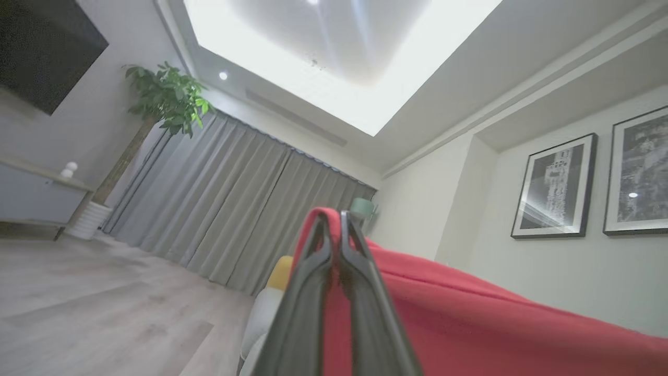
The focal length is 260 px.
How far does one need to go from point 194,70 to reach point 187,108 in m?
1.074

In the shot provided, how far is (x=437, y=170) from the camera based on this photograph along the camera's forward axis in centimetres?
237.8

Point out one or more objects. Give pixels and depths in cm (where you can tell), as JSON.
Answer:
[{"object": "potted plant", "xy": [167, 99], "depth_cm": 256.4}, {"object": "garment", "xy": [469, 323]}]

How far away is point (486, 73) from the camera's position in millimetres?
1820

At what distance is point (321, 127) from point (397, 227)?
1.718 meters

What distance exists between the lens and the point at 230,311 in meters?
2.330

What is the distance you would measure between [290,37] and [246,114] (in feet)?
4.782

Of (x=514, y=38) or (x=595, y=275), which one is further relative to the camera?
(x=514, y=38)

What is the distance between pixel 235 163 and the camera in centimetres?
347.0

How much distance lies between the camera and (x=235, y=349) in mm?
1646

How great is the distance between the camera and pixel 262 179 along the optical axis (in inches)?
138.59

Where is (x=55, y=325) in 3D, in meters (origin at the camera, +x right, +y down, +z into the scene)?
(-1.241, 0.559, 1.060)

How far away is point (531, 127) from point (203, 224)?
3487 mm

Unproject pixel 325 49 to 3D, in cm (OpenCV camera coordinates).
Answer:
(-7.5, -139.5, 236.0)

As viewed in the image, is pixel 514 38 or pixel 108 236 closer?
pixel 514 38

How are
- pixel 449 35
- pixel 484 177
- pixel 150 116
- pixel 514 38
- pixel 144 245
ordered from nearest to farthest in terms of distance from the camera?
pixel 514 38
pixel 449 35
pixel 484 177
pixel 150 116
pixel 144 245

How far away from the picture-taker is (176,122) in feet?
8.729

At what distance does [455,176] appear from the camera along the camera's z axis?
2.054 m
